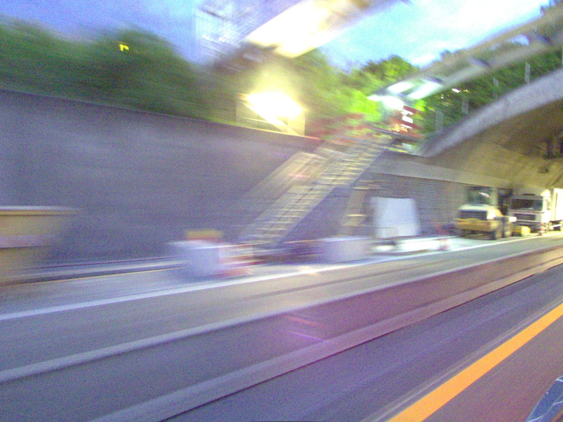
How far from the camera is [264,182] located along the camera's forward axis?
481 inches

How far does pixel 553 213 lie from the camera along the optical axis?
24.2 m

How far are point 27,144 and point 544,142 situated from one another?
30.4 meters

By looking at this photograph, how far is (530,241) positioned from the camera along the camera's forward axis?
54.2 ft

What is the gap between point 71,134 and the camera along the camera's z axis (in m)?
8.38

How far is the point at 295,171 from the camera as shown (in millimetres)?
13037

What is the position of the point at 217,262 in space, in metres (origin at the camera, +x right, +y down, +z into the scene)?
(-1.38, 1.07, 7.58)

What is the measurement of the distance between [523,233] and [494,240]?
5535 millimetres

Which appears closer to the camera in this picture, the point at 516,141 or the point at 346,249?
the point at 346,249

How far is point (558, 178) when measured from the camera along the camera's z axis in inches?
1368

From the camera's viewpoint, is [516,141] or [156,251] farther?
[516,141]

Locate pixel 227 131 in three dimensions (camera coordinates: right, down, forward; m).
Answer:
(-1.66, -2.36, 10.81)

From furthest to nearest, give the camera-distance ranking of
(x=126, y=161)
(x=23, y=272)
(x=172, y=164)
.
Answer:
1. (x=172, y=164)
2. (x=126, y=161)
3. (x=23, y=272)

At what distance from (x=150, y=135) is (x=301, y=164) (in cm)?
563

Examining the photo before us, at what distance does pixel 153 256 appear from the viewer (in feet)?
30.5

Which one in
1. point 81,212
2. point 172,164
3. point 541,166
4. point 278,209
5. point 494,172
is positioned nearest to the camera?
point 81,212

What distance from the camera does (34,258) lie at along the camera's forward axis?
310 inches

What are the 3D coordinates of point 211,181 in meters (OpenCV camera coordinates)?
(-2.19, -0.89, 10.93)

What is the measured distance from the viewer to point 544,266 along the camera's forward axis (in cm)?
843

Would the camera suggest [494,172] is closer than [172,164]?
No

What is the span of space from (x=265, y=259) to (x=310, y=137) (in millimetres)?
5196

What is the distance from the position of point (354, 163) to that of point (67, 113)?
8699mm

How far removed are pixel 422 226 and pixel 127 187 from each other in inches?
602
